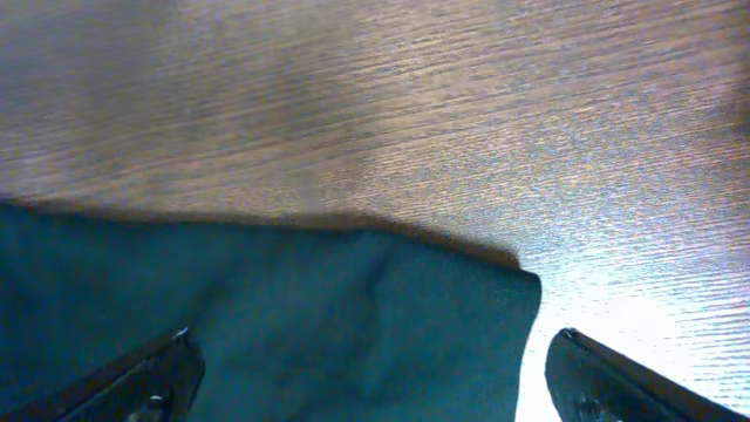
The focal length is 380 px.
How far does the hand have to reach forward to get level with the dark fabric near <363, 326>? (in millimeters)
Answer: 75 mm
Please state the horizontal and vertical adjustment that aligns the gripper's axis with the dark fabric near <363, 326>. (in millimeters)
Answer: 4 mm left / 59 mm down
